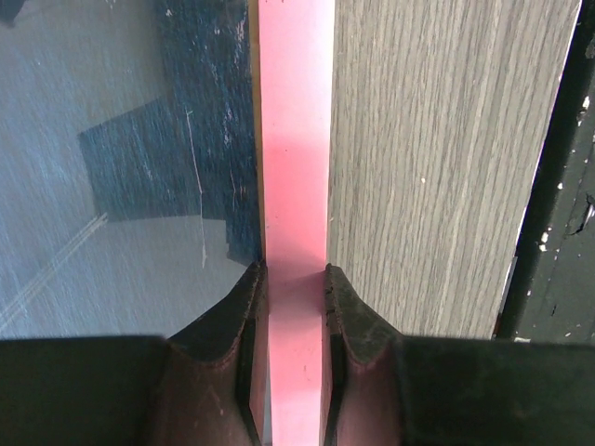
For this image, determine the depth of the surface at (257, 25). (in cm)
About 11.7 centimeters.

If I'm looking through this camera, how far away is the surface at (138, 285)? (in cm)
About 16.7 centimeters.

What's the z-distance of the surface at (314, 360) from the camera? (in cm)
About 15.3 centimeters.

Depth reading at the surface at (502, 193)? (in cm)
About 16.4 centimeters.

Say which is nearer to the lens: the surface at (498, 325) or the surface at (491, 80).
The surface at (491, 80).

What's the range from the camera to the surface at (310, 149)? (in cm)
About 12.6 centimeters.

If I drew a straight line from the surface at (257, 25) to the surface at (310, 149), how long would it be? (in cm)
About 3.9 centimeters.

How far is the surface at (498, 325) away from the surface at (491, 80)? (in cm)
About 11.5 centimeters.

